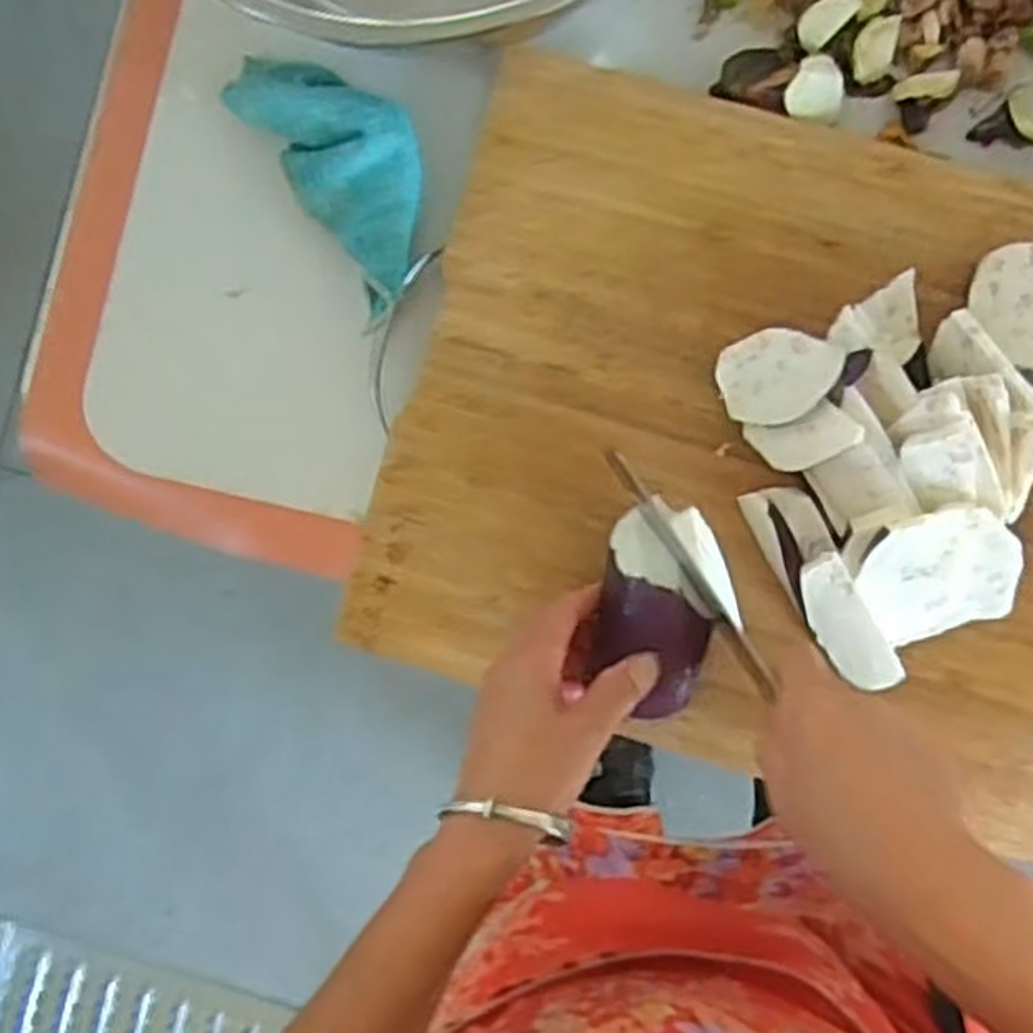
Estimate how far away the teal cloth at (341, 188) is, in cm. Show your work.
Edges: (244, 59), (402, 292)
Physical span ≈ 14.9 cm
Span in the image = √((402 − 244)² + (292 − 59)²) = 282 px
Focal length ≈ 1050 px
Distance from the camera = focal length × physical span ÷ span in the image = 1050 × 14.9 ÷ 282 = 55.5 cm
